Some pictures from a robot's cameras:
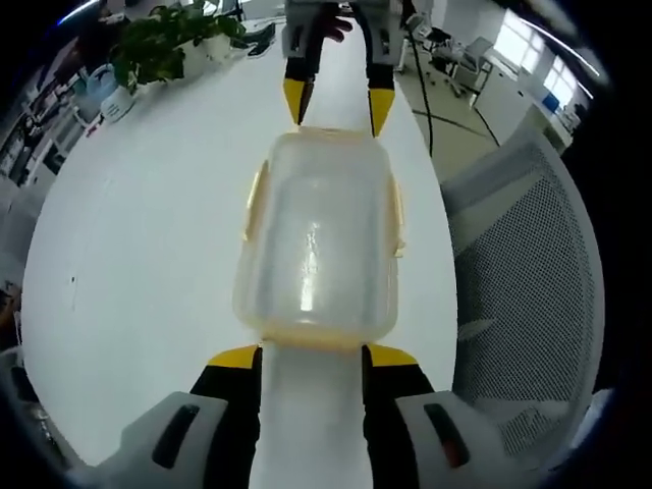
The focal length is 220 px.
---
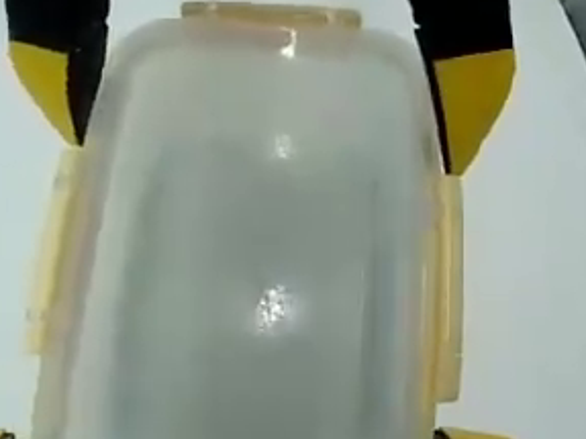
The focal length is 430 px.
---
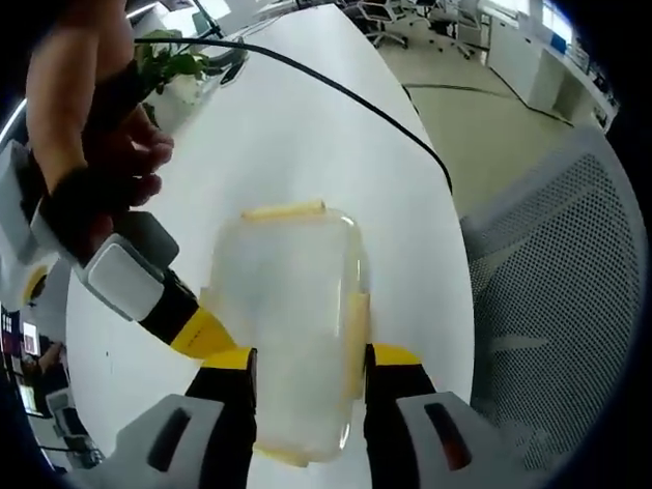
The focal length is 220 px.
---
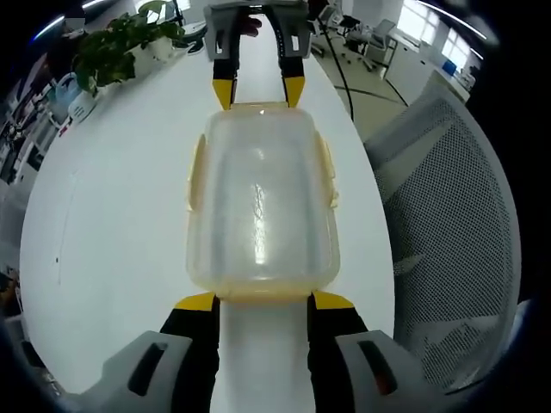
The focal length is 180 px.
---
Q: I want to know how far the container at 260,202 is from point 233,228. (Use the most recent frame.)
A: 34 mm
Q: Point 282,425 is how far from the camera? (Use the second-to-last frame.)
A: 161 mm
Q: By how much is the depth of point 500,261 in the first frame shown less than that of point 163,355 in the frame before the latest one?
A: 28 mm
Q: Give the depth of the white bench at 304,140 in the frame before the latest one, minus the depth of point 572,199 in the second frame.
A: 74 mm
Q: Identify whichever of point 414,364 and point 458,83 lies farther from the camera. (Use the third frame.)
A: point 458,83
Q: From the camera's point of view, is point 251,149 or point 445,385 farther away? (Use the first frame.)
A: point 251,149
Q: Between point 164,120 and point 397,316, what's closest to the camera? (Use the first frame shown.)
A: point 397,316
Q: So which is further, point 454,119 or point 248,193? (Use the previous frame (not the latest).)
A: point 454,119
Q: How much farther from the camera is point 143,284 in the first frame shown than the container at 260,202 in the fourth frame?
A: 28 mm
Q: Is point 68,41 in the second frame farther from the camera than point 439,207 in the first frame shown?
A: no
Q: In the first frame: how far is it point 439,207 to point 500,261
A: 108 mm
